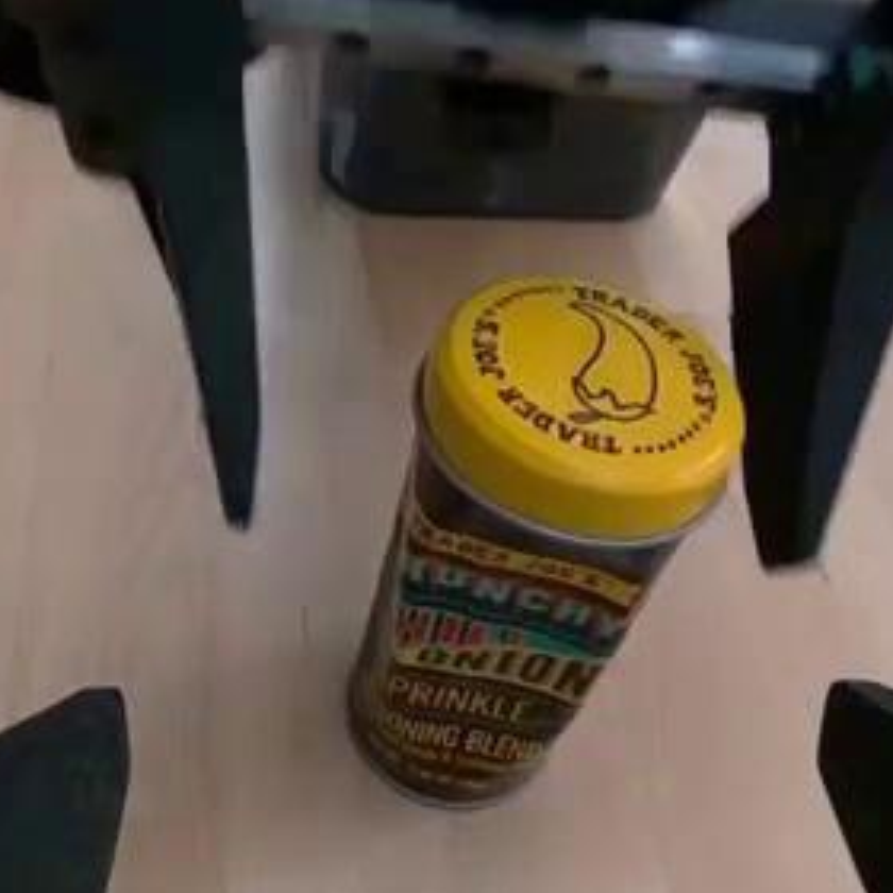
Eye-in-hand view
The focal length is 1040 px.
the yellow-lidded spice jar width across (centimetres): 4.2
